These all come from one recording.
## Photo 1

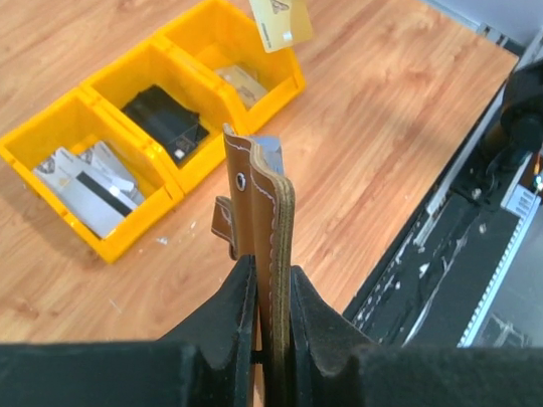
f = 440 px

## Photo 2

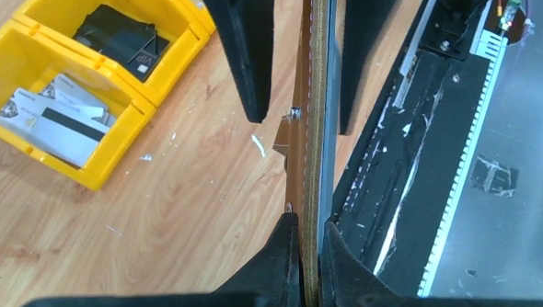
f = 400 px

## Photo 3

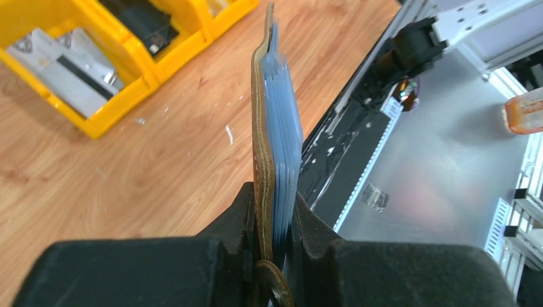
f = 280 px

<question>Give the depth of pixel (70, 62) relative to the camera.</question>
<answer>38.4 centimetres</answer>
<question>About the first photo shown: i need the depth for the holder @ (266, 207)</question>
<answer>10.7 centimetres</answer>
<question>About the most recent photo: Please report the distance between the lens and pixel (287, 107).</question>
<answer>9.5 centimetres</answer>
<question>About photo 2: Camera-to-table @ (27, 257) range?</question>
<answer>46.5 centimetres</answer>
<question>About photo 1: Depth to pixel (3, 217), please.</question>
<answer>52.8 centimetres</answer>
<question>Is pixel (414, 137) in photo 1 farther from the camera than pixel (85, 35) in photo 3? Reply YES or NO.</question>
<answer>YES</answer>
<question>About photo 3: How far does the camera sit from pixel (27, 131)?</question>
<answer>36.6 centimetres</answer>
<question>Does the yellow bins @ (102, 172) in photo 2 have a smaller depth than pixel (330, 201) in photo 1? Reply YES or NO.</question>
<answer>YES</answer>
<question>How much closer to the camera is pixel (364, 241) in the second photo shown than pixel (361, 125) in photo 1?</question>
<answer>18.6 centimetres</answer>
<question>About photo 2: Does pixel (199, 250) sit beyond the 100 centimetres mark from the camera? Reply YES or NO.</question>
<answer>NO</answer>
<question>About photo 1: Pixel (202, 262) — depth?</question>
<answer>52.6 centimetres</answer>
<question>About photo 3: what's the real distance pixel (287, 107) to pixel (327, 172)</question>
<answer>42.7 centimetres</answer>
